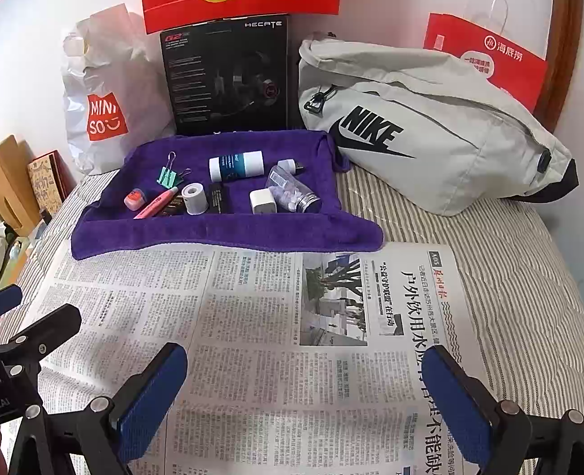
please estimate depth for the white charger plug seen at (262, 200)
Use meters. approx. 0.317m
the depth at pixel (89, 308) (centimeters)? approx. 25.0cm
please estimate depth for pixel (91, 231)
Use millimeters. approx. 295mm
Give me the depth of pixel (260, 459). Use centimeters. approx. 15.5cm
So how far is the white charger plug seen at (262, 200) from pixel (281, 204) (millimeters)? approx. 28mm
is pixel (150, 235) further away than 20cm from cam yes
